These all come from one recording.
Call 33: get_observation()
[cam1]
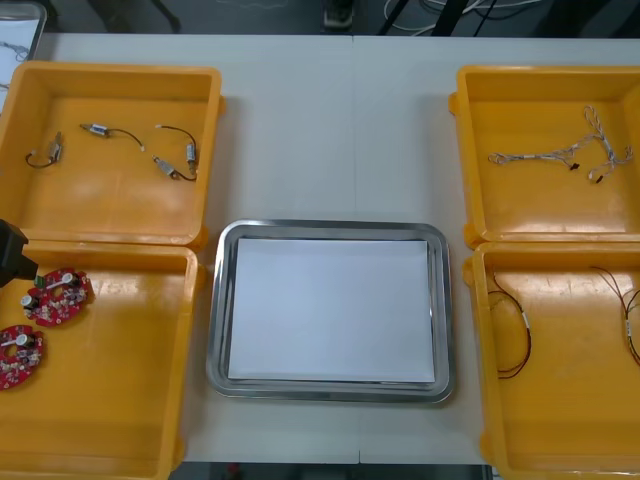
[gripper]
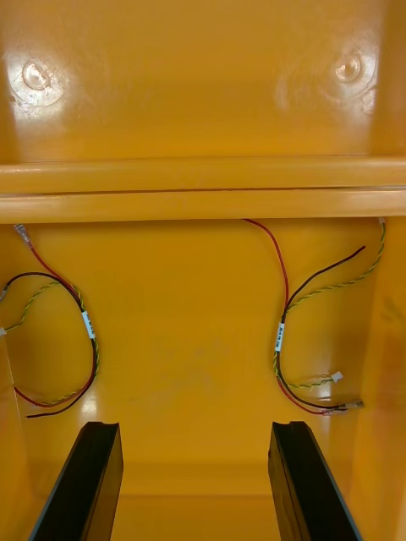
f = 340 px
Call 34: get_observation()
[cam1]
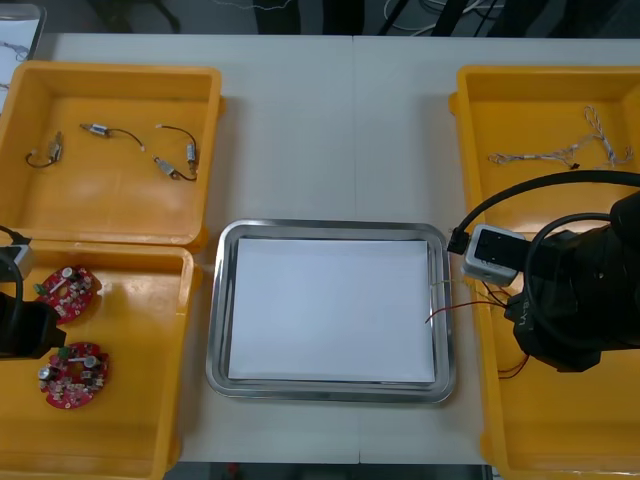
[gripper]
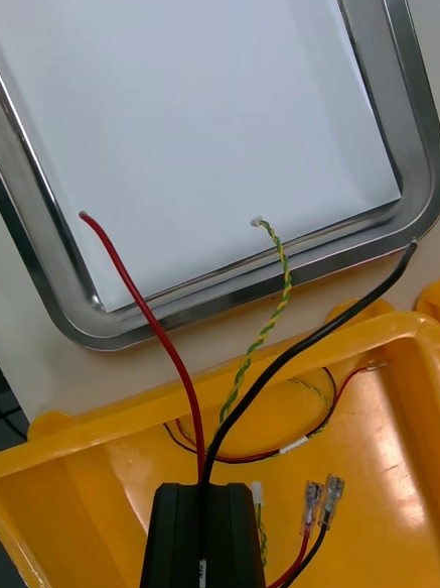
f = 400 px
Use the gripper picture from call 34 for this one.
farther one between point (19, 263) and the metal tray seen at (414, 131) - point (19, 263)
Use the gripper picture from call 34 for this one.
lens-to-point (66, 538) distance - 29 centimeters
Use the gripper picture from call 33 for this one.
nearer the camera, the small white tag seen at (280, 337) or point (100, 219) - point (100, 219)
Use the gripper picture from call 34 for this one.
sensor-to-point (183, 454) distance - 31 centimeters
